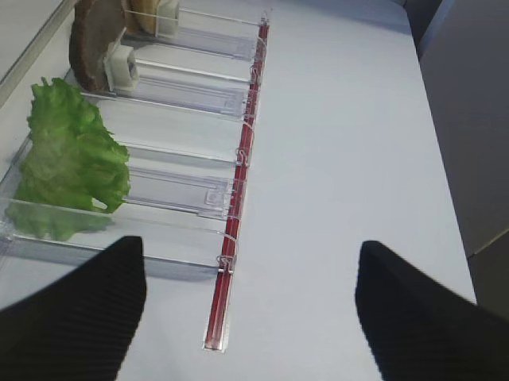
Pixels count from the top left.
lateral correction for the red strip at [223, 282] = Left.
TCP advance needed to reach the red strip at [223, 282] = 0.138m.
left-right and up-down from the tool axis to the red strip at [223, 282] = 0.023m left and 0.112m down.
